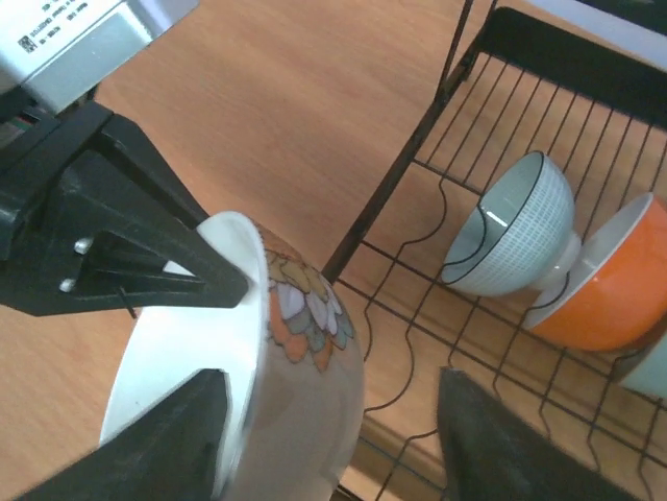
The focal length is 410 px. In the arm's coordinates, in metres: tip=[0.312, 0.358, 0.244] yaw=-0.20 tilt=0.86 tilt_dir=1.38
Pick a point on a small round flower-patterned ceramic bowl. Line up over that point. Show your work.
Small round flower-patterned ceramic bowl: at (297, 344)
Spot straight below the gripper: (333, 396)
Offset right in the picture ≈ -0.008 m
Offset up in the picture ≈ 0.011 m
Picture right, in the arm's axes = (cos(yaw), sin(yaw)) = (cos(-0.20), sin(-0.20)) = (0.980, -0.199)
Picture up, in the arm's axes = (-sin(yaw), cos(yaw)) = (0.199, 0.980)
Move = offset right * picture right + offset up * picture up = -0.008 * (0.980, -0.199) + 0.011 * (0.199, 0.980) = (-0.006, 0.012) m
New position = tip + move = (0.312, 0.358) + (-0.006, 0.012) = (0.306, 0.370) m
Length of the move = sqrt((-0.006)^2 + 0.012^2) = 0.013 m
Lined up before the move (within 0.02 m)? 0.013 < 0.02, so yes
